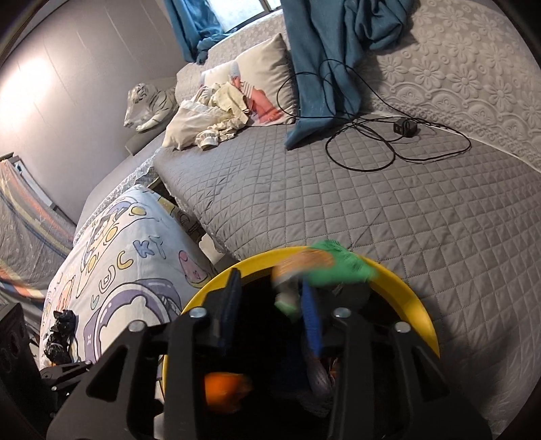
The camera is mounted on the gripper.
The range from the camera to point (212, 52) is 106 cm.
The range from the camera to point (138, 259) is 32 cm.
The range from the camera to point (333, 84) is 57 cm.
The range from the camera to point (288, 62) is 61 cm.
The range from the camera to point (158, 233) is 44 cm.
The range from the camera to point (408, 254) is 26 cm.
